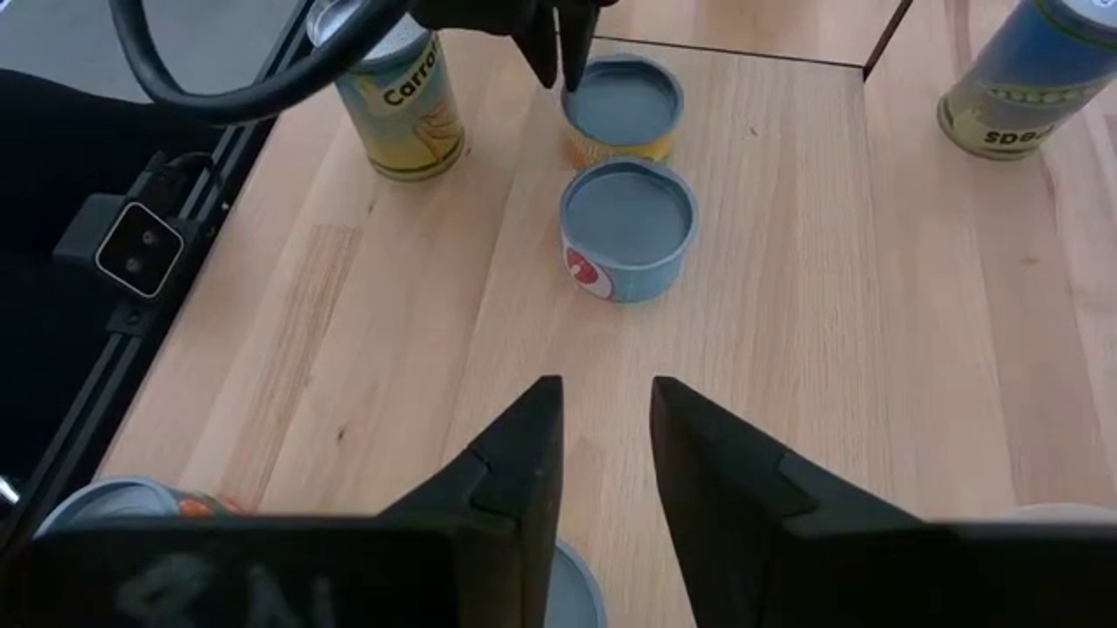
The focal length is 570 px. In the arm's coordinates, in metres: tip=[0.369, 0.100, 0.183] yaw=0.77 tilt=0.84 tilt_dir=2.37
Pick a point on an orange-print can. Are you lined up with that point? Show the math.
Orange-print can: at (126, 496)
Spot straight below the gripper: (595, 519)
Gap right in the image ~ -0.198 m
Gap up in the image ~ 0.008 m
Image right, in the arm's axes = (cos(yaw), sin(yaw)) = (cos(0.77), sin(0.77)) = (0.718, 0.696)
Image up, in the arm's axes = (-sin(yaw), cos(yaw)) = (-0.696, 0.718)
Move = gap right * image right + gap up * image up = -0.198 * (0.718, 0.696) + 0.008 * (-0.696, 0.718) = (-0.148, -0.132) m
Goal = tip + move = (0.369, 0.100) + (-0.148, -0.132) = (0.221, -0.032) m
Length of the move = sqrt((-0.148)**2 + (-0.132)**2) = 0.198 m
Lined up (within 0.02 m)? 0.198 >= 0.02, so no
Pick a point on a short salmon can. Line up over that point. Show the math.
Short salmon can: at (622, 110)
Spot straight below the gripper: (595, 519)
Gap right in the image ~ 0.020 m
Gap up in the image ~ 0.201 m
Image right, in the arm's axes = (cos(yaw), sin(yaw)) = (cos(0.77), sin(0.77)) = (0.718, 0.696)
Image up, in the arm's axes = (-sin(yaw), cos(yaw)) = (-0.696, 0.718)
Move = gap right * image right + gap up * image up = 0.020 * (0.718, 0.696) + 0.201 * (-0.696, 0.718) = (-0.126, 0.158) m
Goal = tip + move = (0.369, 0.100) + (-0.126, 0.158) = (0.243, 0.258) m
Length of the move = sqrt((-0.126)**2 + 0.158**2) = 0.202 m
Already lined up (within 0.02 m)? 0.202 >= 0.02, so no
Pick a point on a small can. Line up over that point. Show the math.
Small can: at (1044, 67)
Spot straight below the gripper: (595, 519)
Gap right in the image ~ 0.259 m
Gap up in the image ~ 0.237 m
Image right, in the arm's axes = (cos(yaw), sin(yaw)) = (cos(0.77), sin(0.77)) = (0.718, 0.696)
Image up, in the arm's axes = (-sin(yaw), cos(yaw)) = (-0.696, 0.718)
Move = gap right * image right + gap up * image up = 0.259 * (0.718, 0.696) + 0.237 * (-0.696, 0.718) = (0.021, 0.350) m
Goal = tip + move = (0.369, 0.100) + (0.021, 0.350) = (0.390, 0.450) m
Length of the move = sqrt(0.021**2 + 0.350**2) = 0.351 m
Already lined up (within 0.02 m)? 0.351 >= 0.02, so no
